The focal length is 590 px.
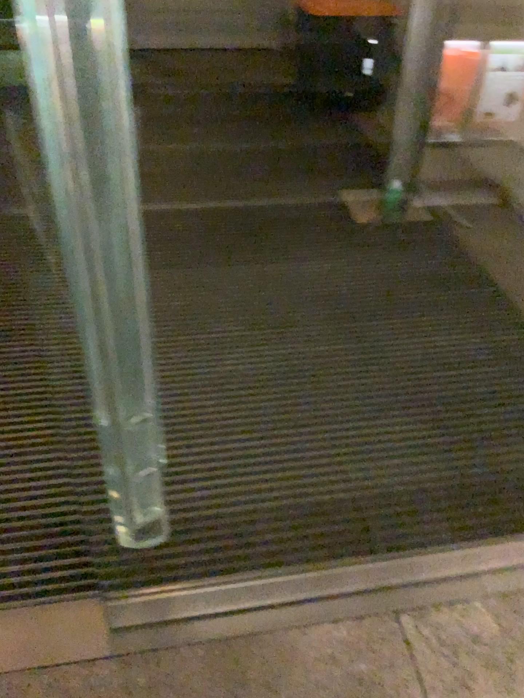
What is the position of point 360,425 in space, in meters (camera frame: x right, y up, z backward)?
(0.31, -0.26, -1.83)

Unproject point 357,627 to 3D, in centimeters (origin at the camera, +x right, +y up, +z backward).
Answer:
(22, -64, -131)

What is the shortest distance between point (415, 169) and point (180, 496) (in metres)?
2.07

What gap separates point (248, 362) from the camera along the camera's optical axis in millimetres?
2043

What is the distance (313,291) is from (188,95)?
293 cm

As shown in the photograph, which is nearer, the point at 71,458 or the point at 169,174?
the point at 71,458

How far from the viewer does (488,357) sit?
6.95ft

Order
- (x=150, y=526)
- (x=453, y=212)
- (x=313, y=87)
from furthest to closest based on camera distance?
1. (x=313, y=87)
2. (x=453, y=212)
3. (x=150, y=526)

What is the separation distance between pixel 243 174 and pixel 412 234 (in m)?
1.08

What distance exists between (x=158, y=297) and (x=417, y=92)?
150cm

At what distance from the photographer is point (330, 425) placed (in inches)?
71.7

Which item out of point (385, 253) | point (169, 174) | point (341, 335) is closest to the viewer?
point (341, 335)

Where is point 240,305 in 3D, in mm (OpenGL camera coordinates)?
(-82, 143, -2318)

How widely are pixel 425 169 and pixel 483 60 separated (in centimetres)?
71

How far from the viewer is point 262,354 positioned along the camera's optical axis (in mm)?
2080

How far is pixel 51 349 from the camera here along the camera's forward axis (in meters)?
2.02

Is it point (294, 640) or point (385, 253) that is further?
point (385, 253)

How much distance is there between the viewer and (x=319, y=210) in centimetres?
305

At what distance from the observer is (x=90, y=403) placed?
5.96 ft

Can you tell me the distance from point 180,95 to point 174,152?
4.31 ft

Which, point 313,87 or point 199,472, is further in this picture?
point 313,87

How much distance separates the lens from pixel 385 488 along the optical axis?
5.36ft

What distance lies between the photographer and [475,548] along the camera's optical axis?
1.41m
